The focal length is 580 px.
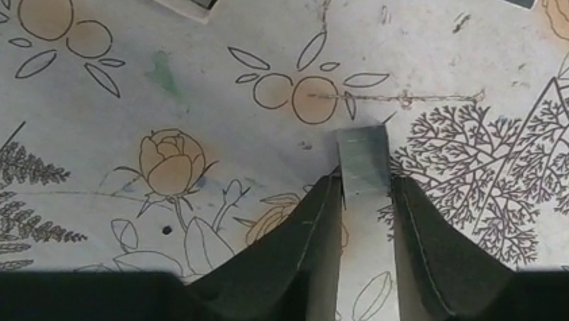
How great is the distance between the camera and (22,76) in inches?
5.47

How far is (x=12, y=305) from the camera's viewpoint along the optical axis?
36mm

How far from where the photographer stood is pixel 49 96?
141mm

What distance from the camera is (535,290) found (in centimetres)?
3.6

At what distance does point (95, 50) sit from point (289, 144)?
49 mm

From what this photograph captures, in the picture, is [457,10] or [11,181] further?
[11,181]

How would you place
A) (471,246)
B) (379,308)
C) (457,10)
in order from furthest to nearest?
(379,308), (457,10), (471,246)

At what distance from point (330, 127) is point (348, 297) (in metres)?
0.057

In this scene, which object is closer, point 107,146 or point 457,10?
point 457,10

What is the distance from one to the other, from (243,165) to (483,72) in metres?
0.064

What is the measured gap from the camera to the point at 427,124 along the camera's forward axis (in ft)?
0.468

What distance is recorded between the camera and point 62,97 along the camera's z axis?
0.464ft

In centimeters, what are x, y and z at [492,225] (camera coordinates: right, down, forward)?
(5.9, 1.9, 15.9)

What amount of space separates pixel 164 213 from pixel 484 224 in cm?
8.6

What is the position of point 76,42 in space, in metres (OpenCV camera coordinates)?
(-0.045, -0.026, 0.134)

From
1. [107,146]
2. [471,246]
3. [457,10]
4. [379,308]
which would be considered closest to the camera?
[471,246]

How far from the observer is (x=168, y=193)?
15.5 centimetres

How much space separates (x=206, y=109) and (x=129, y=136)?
0.78 inches

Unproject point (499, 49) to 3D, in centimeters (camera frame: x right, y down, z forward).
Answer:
(5.1, -2.7, 13.2)

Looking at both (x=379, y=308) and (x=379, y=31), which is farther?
(x=379, y=308)

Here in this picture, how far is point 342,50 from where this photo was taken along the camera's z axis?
0.133 m

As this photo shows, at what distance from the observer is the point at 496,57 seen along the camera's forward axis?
133 millimetres

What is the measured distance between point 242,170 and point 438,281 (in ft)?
0.262
